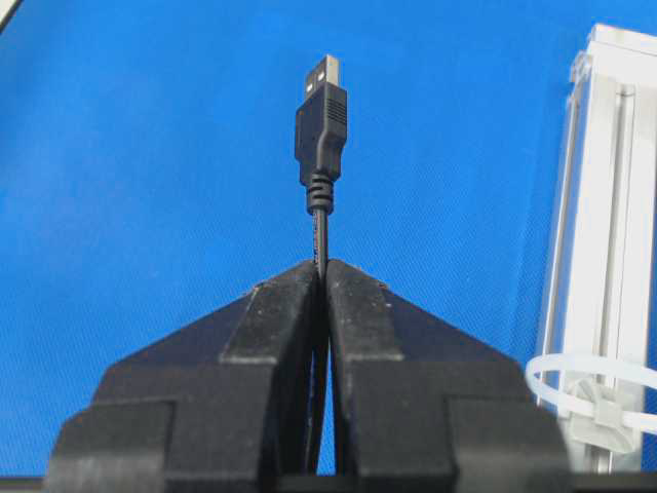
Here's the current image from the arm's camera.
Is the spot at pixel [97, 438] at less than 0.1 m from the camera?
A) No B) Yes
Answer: B)
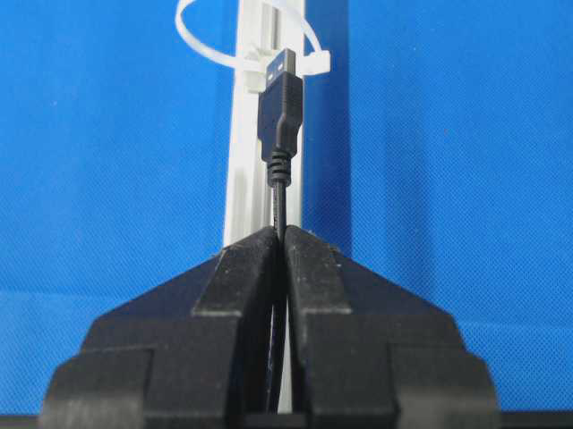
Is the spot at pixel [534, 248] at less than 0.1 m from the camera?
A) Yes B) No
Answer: B)
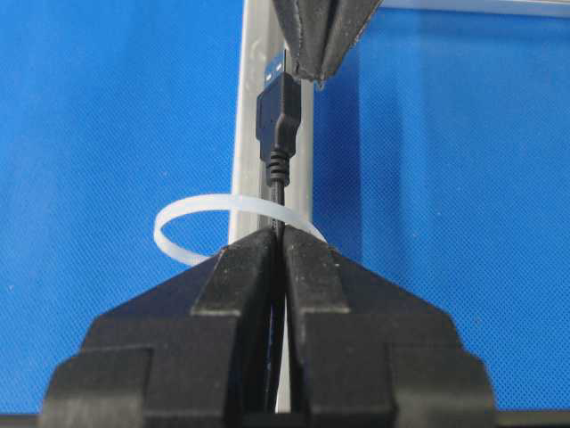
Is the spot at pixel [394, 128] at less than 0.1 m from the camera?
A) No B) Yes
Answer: A)
